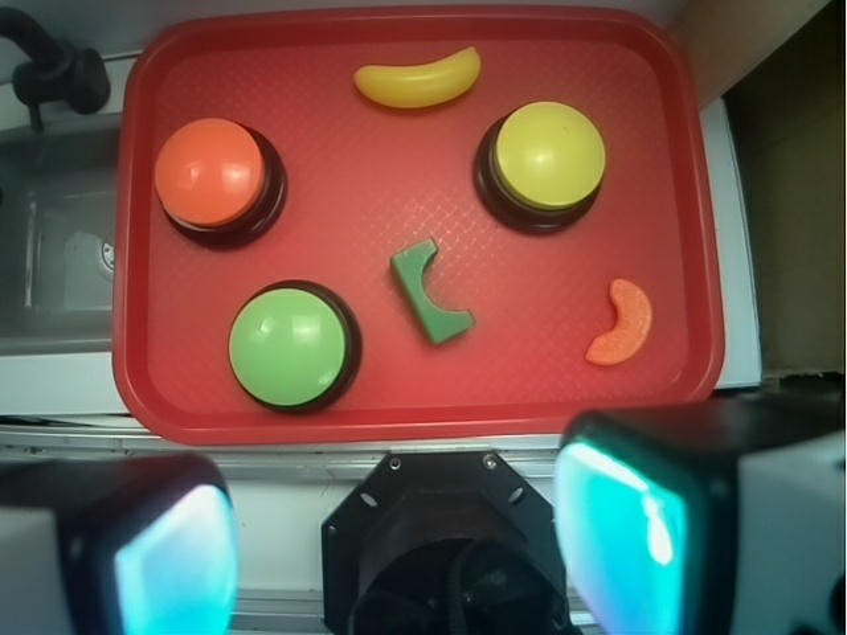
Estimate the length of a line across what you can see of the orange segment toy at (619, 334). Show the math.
Physical size ≈ 5.7 cm
Opposite edges: (609, 365), (637, 286)
Size in pixels = √((637 - 609)² + (365 - 286)²) = 84 px
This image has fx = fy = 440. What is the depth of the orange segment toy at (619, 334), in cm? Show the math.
Distance from the camera = focal length · physical size / size in pixels = 440 · 5.7 / 84 = 29.9 cm
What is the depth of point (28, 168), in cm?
31.0
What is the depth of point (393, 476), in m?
0.26
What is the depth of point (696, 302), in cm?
29.0
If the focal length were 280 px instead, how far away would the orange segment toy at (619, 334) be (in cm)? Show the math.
Distance from the camera = focal length · physical size / size in pixels = 280 · 5.7 / 84 = 19.0 cm
